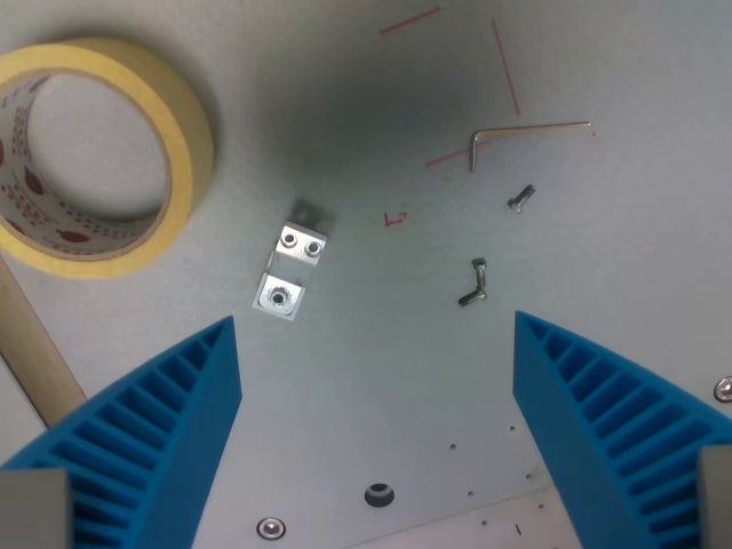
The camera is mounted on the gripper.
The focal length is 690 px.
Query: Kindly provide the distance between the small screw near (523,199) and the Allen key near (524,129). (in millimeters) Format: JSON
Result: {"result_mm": 34}
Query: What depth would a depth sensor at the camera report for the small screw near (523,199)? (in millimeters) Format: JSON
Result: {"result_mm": 348}
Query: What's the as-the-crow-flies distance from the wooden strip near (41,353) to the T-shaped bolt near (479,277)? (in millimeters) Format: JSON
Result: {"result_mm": 237}
